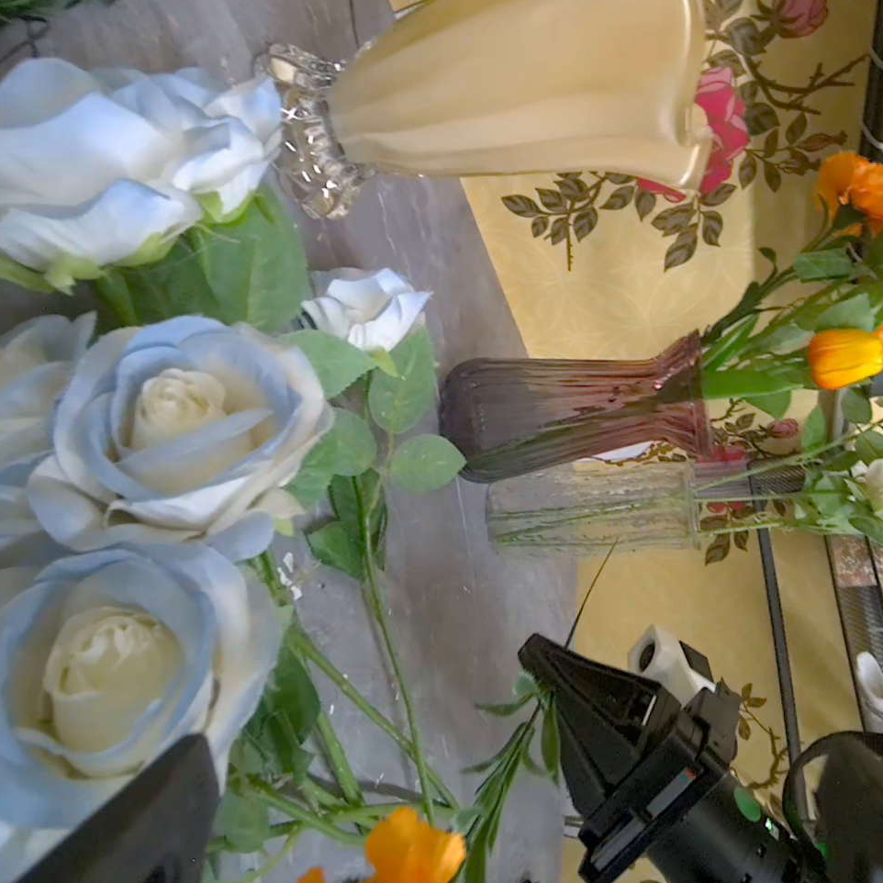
To avoid a collision with the cream-amber vase located at 536,70, should the gripper sidestep left or right? -> Left.
Ignoring left and right, is the purple vase located at 530,414 up or down from the cream-amber vase located at 536,70 in the picture? -> Down.
In the picture, do the jaws of the gripper sit to the left or to the right of the purple vase located at 530,414? -> Left.
compared to the cream-amber vase located at 536,70, is the purple vase located at 530,414 closer to or farther from the camera? -> Farther.
